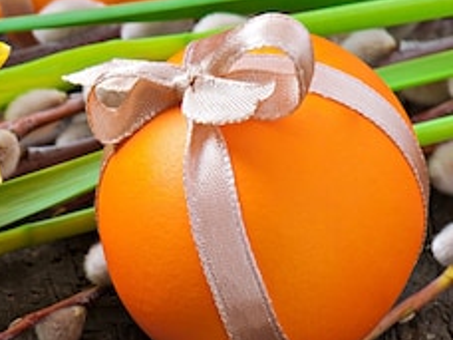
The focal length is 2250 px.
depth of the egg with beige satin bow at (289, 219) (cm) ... 30.4
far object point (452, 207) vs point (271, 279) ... point (452, 207)
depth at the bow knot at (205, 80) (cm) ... 31.0
